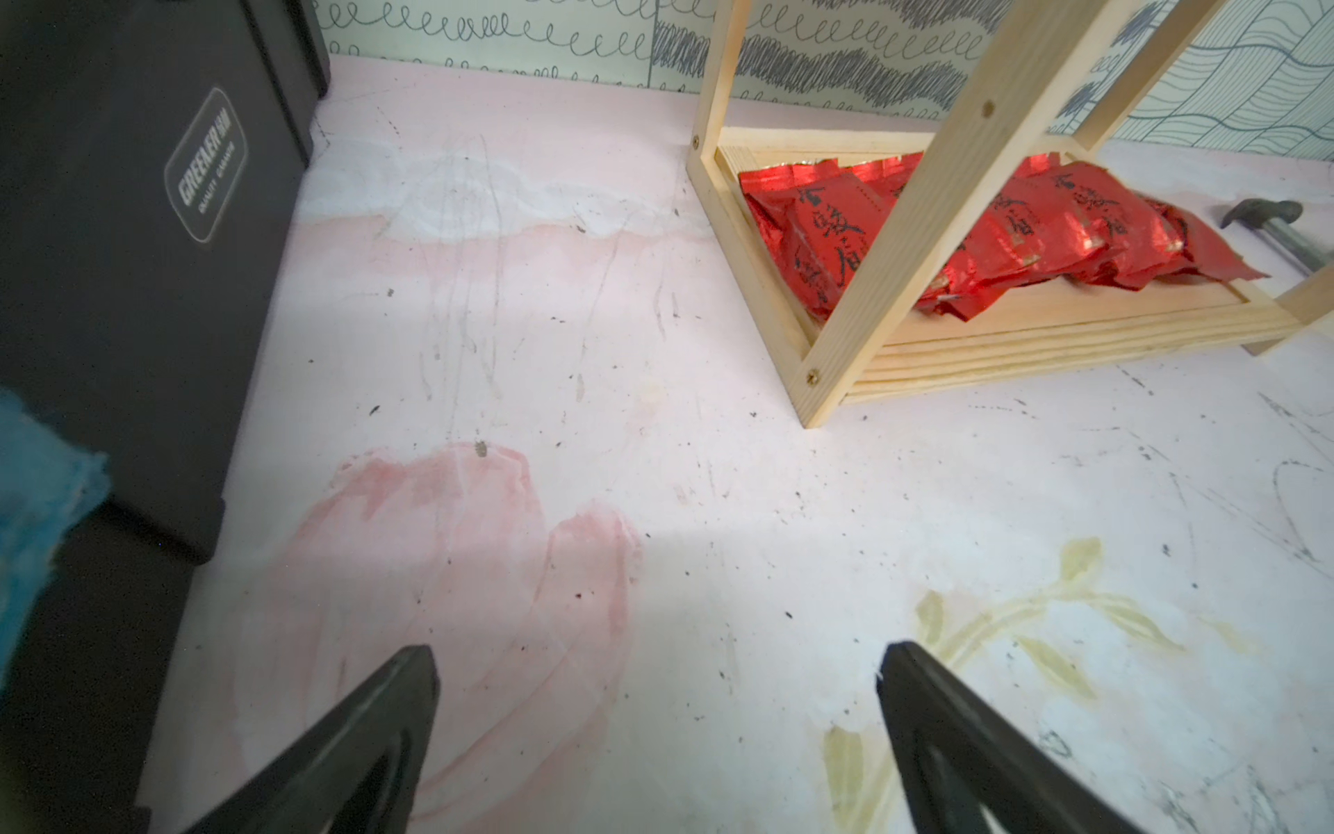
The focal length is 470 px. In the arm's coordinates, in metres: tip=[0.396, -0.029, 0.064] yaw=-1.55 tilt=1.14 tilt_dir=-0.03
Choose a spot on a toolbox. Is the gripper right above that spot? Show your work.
Toolbox: pixel (143, 217)
Spot straight below the gripper: (639, 708)
Offset right in the picture ≈ -0.131 m
Offset up in the picture ≈ 0.087 m
Picture right, in the arm's axes = (cos(yaw), sin(yaw)) = (cos(-1.55), sin(-1.55)) = (0.021, -1.000)
Picture up, in the arm's axes = (-sin(yaw), cos(yaw)) = (1.000, 0.021)
Move = offset right * picture right + offset up * picture up = -0.131 * (0.021, -1.000) + 0.087 * (1.000, 0.021) = (0.084, 0.133) m
Target = tip + move = (0.396, -0.029) + (0.084, 0.133) = (0.480, 0.104) m
Length of the move = sqrt(0.084^2 + 0.133^2) = 0.157 m
Lined up (within 0.02 m)? 0.157 >= 0.02, so no
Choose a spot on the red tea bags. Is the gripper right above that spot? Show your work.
Red tea bags: pixel (1011, 232)
Spot straight below the gripper: (639, 708)
Offset right in the picture ≈ 0.157 m
Offset up in the picture ≈ 0.166 m
Picture right, in the arm's axes = (cos(yaw), sin(yaw)) = (cos(-1.55), sin(-1.55)) = (0.021, -1.000)
Picture up, in the arm's axes = (-sin(yaw), cos(yaw)) = (1.000, 0.021)
Move = offset right * picture right + offset up * picture up = 0.157 * (0.021, -1.000) + 0.166 * (1.000, 0.021) = (0.169, -0.154) m
Target = tip + move = (0.396, -0.029) + (0.169, -0.154) = (0.565, -0.183) m
Length of the move = sqrt(0.169^2 + (-0.154)^2) = 0.229 m
Lined up (within 0.02 m)? 0.229 >= 0.02, so no
